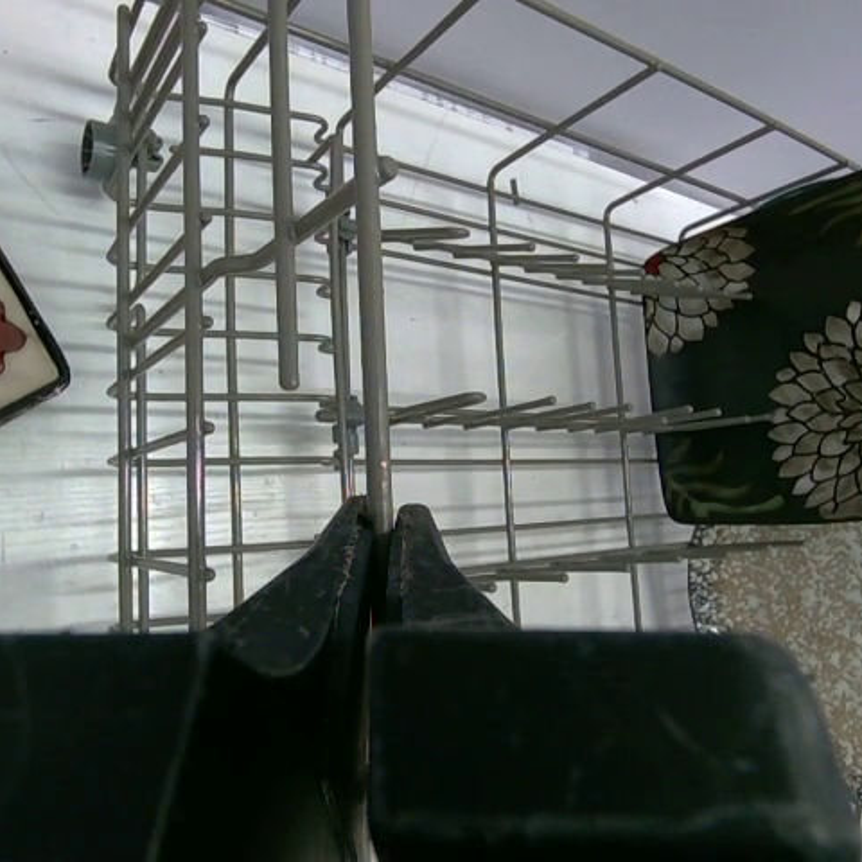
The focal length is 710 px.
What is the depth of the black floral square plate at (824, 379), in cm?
41.9
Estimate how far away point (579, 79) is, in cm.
49.4
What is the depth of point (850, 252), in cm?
39.3
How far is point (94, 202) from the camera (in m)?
0.34
